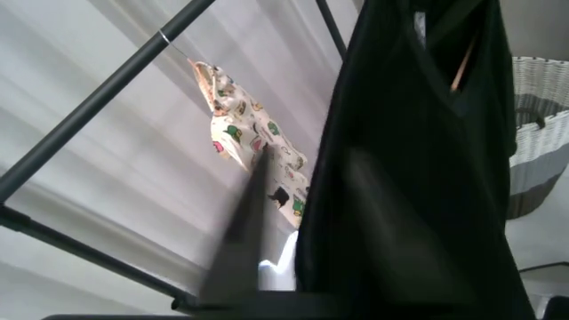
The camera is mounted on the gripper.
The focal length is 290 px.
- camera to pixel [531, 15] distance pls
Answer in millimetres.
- 1268 mm
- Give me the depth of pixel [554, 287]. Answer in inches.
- 26.8 in
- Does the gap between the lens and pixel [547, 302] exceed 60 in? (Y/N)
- N
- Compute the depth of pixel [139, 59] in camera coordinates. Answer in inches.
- 19.4 in
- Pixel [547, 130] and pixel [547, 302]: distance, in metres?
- 0.409 m
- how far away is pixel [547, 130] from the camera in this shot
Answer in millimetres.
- 713 mm
